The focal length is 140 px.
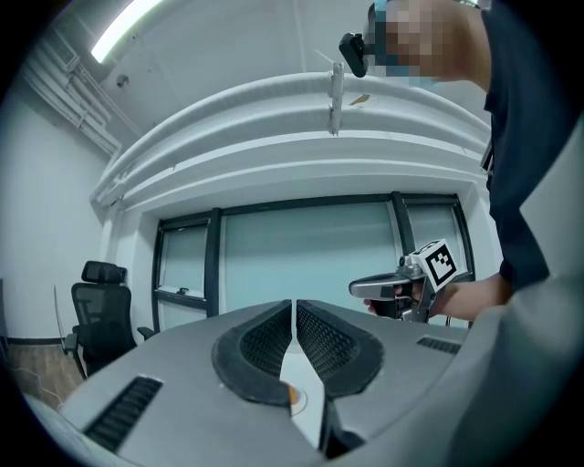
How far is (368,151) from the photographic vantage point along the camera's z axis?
2.968 ft

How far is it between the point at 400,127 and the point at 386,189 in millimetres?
529

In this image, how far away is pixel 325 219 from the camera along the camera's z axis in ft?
3.91

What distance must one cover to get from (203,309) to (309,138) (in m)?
1.71

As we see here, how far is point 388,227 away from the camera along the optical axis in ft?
3.59

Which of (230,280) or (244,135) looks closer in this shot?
(244,135)

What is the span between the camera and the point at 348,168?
905mm

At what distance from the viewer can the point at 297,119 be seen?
675 millimetres

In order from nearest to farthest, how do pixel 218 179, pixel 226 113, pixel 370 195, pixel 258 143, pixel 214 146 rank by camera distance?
pixel 226 113 < pixel 214 146 < pixel 258 143 < pixel 218 179 < pixel 370 195

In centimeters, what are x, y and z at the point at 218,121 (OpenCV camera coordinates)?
(-49.9, -74.3, 70.7)

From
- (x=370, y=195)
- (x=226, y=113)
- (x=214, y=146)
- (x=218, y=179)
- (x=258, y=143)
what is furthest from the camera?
(x=370, y=195)

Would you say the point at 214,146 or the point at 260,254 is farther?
the point at 260,254

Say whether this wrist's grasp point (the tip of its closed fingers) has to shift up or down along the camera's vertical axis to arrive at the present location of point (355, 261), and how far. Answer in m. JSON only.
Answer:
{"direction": "down", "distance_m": 0.188}

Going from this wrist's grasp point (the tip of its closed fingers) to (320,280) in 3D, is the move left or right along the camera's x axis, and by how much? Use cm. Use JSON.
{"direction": "right", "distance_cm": 21.6}

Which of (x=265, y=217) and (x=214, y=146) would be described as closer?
(x=214, y=146)

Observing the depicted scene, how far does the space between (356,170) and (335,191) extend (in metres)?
0.26

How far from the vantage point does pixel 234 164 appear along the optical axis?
1.02 metres

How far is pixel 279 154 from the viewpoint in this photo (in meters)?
0.96

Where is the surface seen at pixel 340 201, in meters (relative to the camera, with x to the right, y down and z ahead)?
(0.427, -0.280, 1.178)

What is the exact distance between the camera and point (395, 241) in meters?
1.05

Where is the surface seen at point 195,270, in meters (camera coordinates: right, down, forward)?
(-1.013, 0.398, 1.232)

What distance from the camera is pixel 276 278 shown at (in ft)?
3.68

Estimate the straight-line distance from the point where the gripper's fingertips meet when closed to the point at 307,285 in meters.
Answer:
1.04

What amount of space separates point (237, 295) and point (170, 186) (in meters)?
1.31

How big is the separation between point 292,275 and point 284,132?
105.6cm

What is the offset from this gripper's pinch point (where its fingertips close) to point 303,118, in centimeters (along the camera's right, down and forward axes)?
(5.2, -72.4, 56.0)

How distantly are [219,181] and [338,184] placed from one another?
0.96 meters
